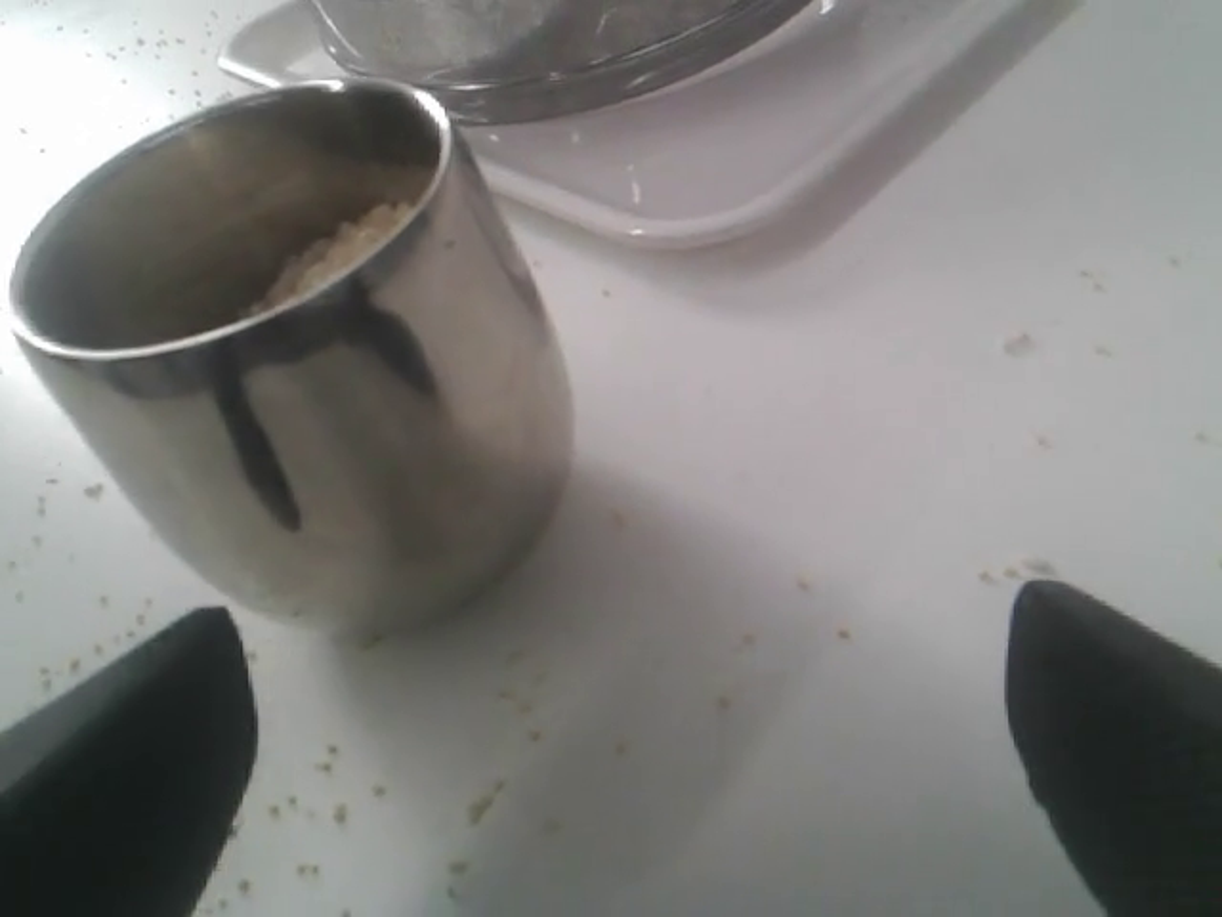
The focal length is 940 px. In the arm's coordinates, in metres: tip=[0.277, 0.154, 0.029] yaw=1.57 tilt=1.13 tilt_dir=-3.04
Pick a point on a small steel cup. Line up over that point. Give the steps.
Small steel cup: at (350, 453)
Spot straight below the gripper: (647, 789)
Offset right in the image ~ -0.033 m
Offset up in the image ~ 0.028 m
Image right, in the arm's axes = (cos(yaw), sin(yaw)) = (cos(1.57), sin(1.57)) = (0.001, 1.000)
Image up, in the arm's axes = (-sin(yaw), cos(yaw)) = (-1.000, 0.001)
Move = offset right * image right + offset up * image up = -0.033 * (0.001, 1.000) + 0.028 * (-1.000, 0.001) = (-0.028, -0.033) m
Goal = tip + move = (0.277, 0.154) + (-0.028, -0.033) = (0.249, 0.121) m
Distance to move = sqrt((-0.028)**2 + (-0.033)**2) = 0.043 m
Lined up to begin with (within 0.02 m)? 0.043 >= 0.02, so no
